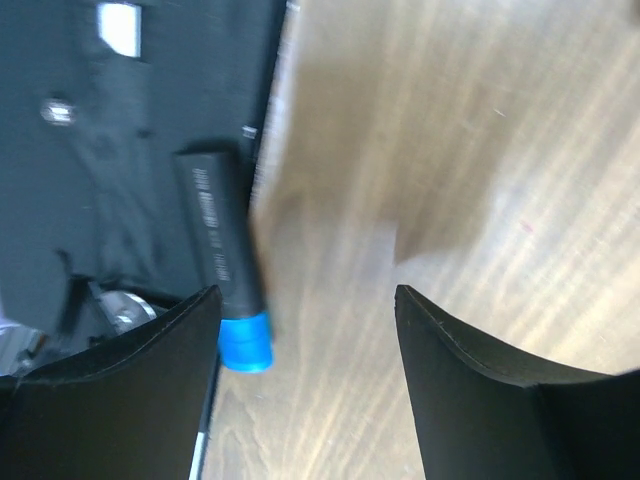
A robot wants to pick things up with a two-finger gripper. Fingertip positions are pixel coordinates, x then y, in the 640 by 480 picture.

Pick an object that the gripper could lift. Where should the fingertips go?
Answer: [[184, 264], [284, 265]]

